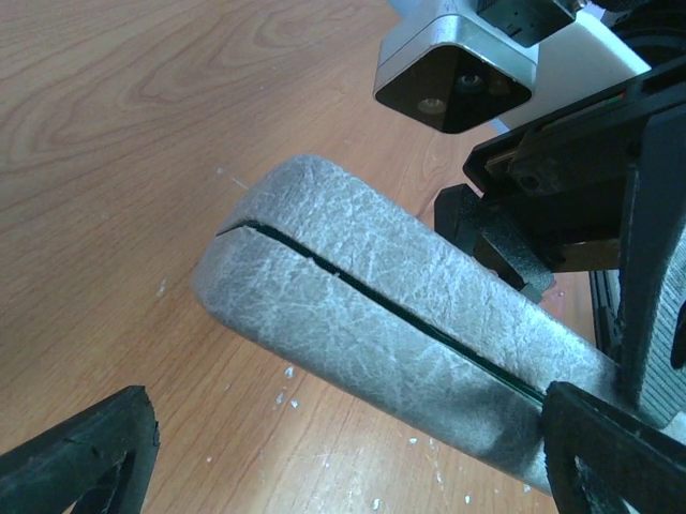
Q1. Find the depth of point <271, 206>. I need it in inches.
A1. 2.8 in

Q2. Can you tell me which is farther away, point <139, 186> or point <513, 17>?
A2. Point <139, 186>

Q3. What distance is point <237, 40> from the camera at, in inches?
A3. 13.1 in

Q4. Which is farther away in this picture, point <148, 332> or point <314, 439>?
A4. Point <314, 439>

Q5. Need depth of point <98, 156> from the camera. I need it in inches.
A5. 8.4 in

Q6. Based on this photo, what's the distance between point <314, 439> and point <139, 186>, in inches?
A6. 6.4 in

